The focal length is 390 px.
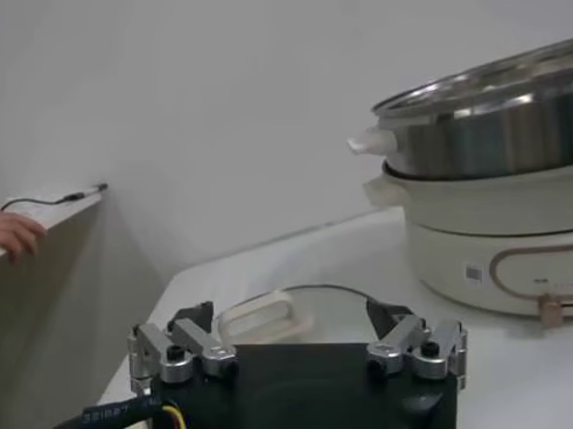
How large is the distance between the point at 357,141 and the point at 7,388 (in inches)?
42.41

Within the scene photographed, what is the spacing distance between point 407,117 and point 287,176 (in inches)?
16.27

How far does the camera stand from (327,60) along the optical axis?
0.698 m

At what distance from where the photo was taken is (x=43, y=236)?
55.1 cm

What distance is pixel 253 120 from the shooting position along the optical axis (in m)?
0.734

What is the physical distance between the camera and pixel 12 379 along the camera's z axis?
92.6cm

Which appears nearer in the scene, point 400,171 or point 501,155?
point 501,155

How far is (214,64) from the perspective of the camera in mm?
705

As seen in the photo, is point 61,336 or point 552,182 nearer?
point 552,182

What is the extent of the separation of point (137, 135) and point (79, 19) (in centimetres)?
22.6

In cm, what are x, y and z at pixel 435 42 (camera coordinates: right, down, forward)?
(26.0, -30.0, 68.8)

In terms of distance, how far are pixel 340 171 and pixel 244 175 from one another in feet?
0.617

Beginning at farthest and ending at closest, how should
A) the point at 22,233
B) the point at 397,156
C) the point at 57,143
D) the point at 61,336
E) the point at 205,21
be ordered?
the point at 61,336, the point at 57,143, the point at 205,21, the point at 22,233, the point at 397,156

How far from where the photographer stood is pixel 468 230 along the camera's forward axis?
0.364m

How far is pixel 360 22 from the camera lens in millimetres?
679

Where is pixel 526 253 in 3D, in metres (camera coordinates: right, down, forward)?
(0.204, 0.033, 0.335)

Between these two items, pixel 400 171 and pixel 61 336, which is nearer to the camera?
pixel 400 171

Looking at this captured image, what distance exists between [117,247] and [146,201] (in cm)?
13.0

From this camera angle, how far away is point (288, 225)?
0.794m

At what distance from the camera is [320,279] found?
578 mm

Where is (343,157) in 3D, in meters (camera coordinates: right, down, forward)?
(0.109, -0.109, 0.752)

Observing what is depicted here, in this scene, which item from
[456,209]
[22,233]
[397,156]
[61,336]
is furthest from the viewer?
[61,336]

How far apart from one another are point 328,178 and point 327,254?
0.175 m
